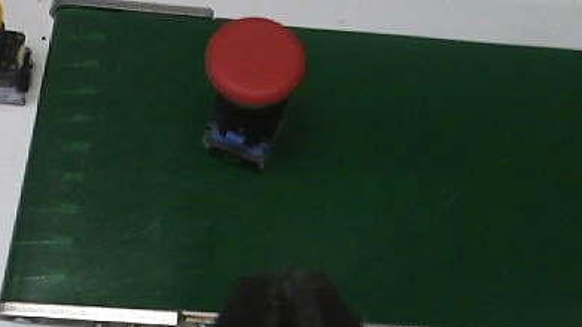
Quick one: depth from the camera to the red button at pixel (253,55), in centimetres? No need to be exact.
29 cm
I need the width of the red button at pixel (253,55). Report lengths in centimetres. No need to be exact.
4 cm
